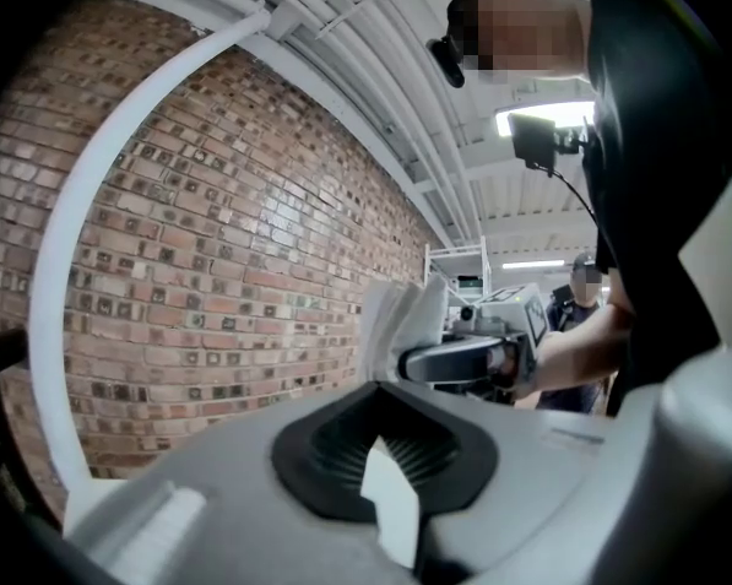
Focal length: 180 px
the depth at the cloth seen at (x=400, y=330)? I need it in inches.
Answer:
~5 inches
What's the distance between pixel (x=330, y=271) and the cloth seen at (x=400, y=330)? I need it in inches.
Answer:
~32 inches
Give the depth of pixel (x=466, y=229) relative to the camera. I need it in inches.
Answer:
~101 inches
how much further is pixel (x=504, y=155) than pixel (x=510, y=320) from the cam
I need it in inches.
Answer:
~41 inches
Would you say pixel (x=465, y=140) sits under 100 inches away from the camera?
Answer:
yes
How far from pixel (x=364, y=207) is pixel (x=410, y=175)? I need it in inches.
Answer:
~44 inches
